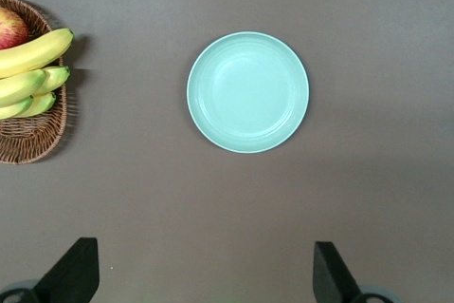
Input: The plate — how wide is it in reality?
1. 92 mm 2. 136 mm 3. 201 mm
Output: 3.
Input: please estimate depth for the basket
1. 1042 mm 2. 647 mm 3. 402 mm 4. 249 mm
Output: 2.
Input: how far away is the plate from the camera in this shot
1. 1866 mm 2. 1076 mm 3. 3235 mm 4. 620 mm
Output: 4.
